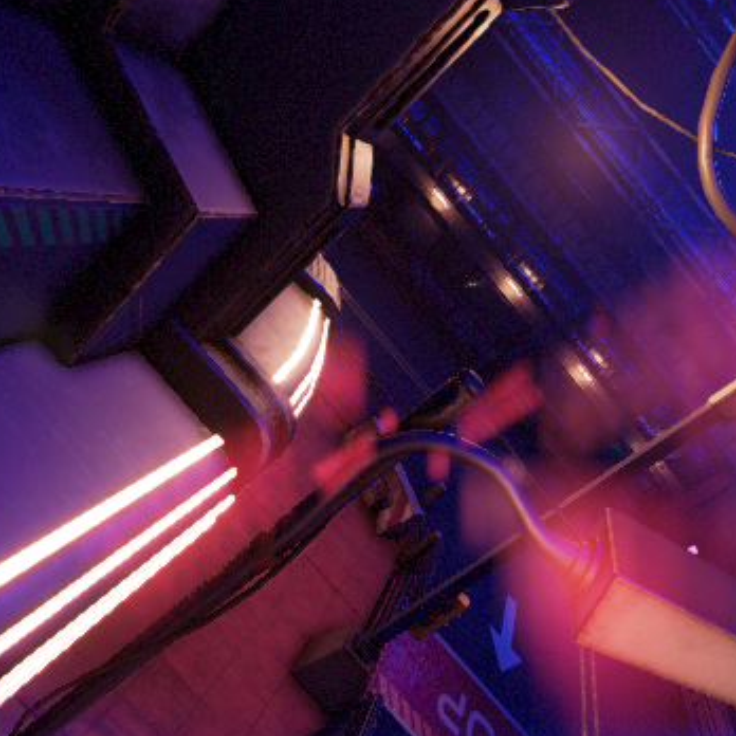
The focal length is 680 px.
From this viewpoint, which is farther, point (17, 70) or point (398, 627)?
point (398, 627)

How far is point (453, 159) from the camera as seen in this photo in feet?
99.6

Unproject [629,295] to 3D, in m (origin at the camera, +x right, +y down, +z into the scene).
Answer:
(11.37, -3.03, 29.12)

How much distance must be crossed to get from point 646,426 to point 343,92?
102 feet

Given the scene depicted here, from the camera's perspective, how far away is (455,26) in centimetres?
235

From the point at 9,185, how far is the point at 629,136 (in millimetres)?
29780

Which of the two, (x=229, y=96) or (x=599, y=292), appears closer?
(x=229, y=96)

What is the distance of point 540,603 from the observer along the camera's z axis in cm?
1722

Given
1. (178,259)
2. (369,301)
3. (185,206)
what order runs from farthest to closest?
(369,301)
(178,259)
(185,206)

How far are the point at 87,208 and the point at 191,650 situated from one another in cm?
721

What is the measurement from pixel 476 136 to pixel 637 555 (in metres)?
27.5

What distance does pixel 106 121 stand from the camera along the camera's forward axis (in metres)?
2.17

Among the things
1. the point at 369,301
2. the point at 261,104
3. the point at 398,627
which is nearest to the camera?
the point at 261,104

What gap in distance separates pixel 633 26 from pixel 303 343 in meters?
41.0

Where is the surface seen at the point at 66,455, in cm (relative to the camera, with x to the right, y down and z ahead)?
(-93, 28, 214)

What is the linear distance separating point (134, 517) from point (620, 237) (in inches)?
1168

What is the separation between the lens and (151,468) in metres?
2.38

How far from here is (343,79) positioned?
2.39 meters

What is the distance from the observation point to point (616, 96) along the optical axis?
26697 mm

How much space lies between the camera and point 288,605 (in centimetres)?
970

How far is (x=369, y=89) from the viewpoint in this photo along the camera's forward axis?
7.78 feet

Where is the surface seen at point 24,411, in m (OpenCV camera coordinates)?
(-1.05, 0.15, 2.15)

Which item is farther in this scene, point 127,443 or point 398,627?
point 398,627
